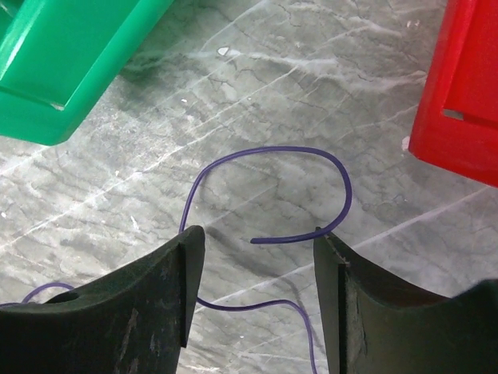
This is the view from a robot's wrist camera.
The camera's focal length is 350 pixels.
**With x increasing rightward, is the step dx from the glossy plastic green bin at <26, 58> to the image centre positive?
A: no B: yes**
B

**With pixel columns counted from the left edge, is the glossy plastic green bin at <26, 58>'s column minus the centre column negative or positive?
A: positive B: negative**
B

